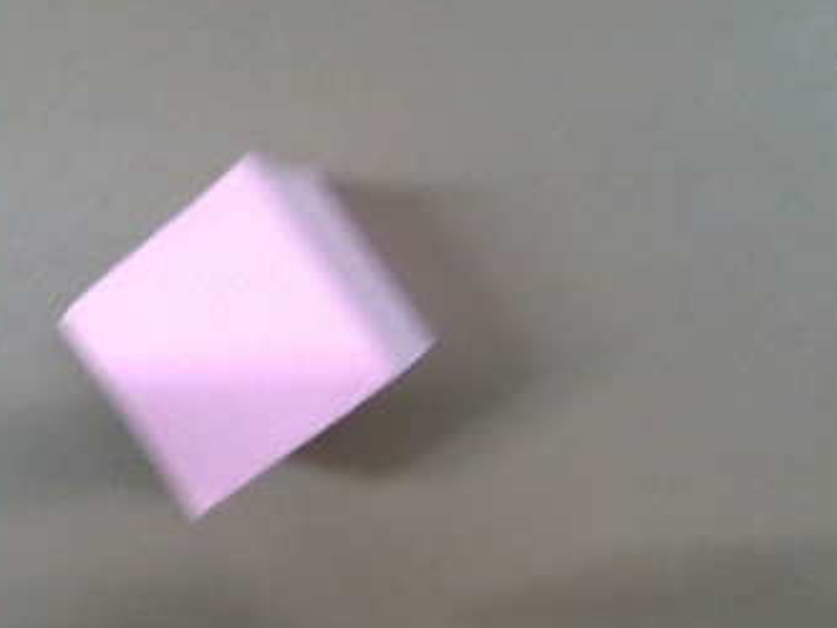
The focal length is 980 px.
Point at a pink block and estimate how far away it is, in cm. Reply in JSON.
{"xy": [248, 366], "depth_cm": 22.4}
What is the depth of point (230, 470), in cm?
23.0
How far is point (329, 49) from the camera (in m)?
0.271
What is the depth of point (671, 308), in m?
0.262
